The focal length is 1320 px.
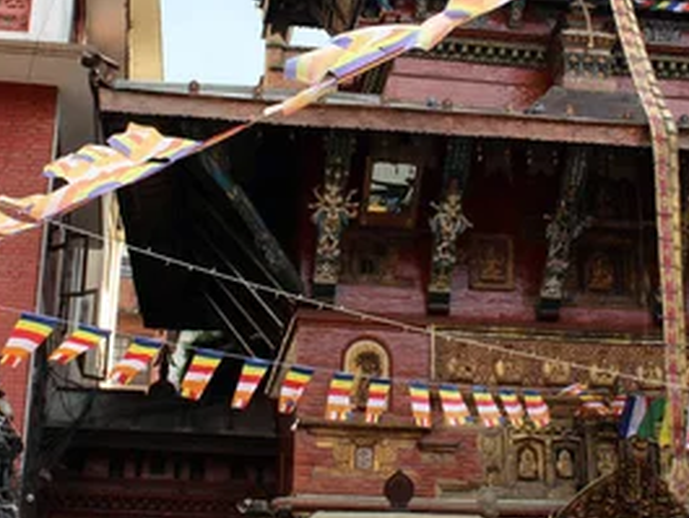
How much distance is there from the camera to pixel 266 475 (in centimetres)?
2040

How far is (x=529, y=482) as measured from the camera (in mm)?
16671

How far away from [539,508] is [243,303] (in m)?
6.33

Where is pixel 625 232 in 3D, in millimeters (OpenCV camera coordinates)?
(3809, -349, 17811)

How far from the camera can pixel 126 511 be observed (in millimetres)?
20065

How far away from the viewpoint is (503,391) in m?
16.4

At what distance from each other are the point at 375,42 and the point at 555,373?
8.10 m

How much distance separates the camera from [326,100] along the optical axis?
53.1ft

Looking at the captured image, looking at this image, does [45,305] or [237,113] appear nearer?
[237,113]

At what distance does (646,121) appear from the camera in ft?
55.6

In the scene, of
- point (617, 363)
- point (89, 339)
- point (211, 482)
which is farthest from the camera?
point (211, 482)

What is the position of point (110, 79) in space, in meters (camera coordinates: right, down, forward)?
(-2.82, -2.17, 15.99)

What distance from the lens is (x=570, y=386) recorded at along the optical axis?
16.6 m

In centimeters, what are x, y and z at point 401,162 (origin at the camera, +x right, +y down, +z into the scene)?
(72, -121, 1664)

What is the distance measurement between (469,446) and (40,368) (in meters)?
5.90

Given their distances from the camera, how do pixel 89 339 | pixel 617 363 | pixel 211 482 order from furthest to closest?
pixel 211 482 > pixel 617 363 > pixel 89 339

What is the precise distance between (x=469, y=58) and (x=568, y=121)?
13.1 ft

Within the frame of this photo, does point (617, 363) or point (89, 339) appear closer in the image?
point (89, 339)

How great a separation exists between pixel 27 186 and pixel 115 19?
582cm

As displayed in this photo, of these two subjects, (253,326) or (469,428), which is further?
(253,326)

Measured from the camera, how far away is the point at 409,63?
19.7m

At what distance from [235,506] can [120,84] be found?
287 inches

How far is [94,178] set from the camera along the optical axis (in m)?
11.0
